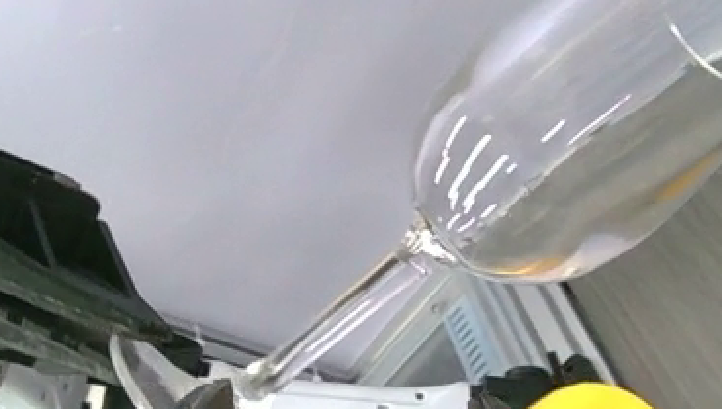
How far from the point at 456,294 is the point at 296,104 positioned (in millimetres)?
266

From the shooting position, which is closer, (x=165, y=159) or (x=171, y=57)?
(x=171, y=57)

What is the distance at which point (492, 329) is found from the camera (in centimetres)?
80.5

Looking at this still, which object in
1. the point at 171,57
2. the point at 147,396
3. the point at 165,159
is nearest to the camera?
the point at 147,396

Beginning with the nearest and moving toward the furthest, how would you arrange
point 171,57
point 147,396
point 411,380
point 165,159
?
1. point 147,396
2. point 171,57
3. point 165,159
4. point 411,380

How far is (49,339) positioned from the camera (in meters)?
0.217

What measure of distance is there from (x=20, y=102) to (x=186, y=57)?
13.8 cm

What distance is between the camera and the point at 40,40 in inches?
26.19

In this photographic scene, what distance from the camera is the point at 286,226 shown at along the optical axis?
0.826 m

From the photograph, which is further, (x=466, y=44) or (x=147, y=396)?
(x=466, y=44)

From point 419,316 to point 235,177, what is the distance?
0.862 ft

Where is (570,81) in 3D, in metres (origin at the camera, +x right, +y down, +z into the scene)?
(0.048, -0.028, 0.199)

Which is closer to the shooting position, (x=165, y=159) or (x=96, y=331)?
(x=96, y=331)

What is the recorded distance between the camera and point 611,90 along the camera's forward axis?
19.6 centimetres

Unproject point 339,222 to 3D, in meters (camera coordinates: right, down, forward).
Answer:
(-0.022, 0.019, 0.839)

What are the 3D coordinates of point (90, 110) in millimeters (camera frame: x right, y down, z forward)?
(-223, -76, 710)

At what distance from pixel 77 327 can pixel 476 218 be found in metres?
0.108

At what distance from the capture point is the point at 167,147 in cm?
74.6

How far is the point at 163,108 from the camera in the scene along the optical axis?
72.2cm

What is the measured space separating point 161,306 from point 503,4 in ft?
1.433

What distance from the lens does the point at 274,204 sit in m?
0.809

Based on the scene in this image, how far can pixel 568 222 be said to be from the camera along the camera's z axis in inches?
8.01
